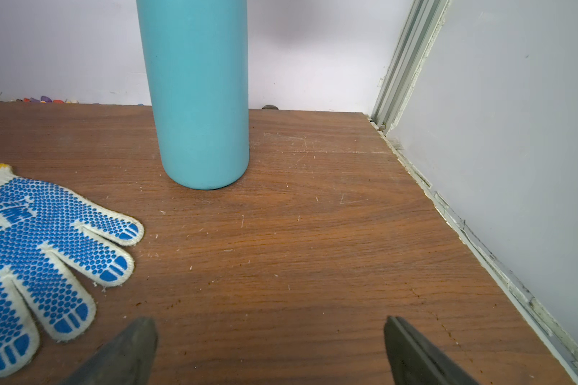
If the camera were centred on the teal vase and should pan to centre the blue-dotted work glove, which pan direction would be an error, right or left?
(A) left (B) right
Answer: B
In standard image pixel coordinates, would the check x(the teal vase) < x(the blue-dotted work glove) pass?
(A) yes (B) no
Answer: B
